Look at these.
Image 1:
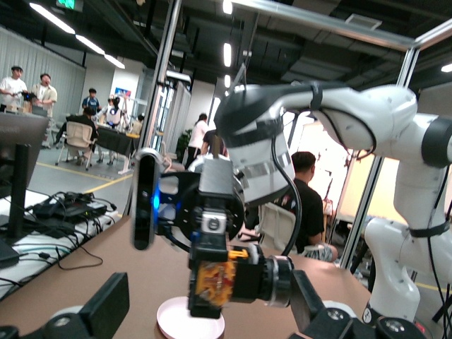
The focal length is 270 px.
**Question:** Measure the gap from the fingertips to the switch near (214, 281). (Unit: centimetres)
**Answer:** 2.0

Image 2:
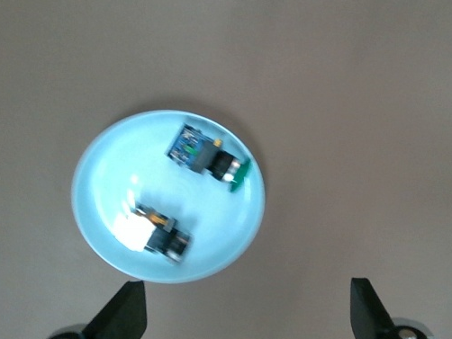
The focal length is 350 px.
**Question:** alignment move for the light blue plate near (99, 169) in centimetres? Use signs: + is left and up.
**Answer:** [+16.1, +3.2]

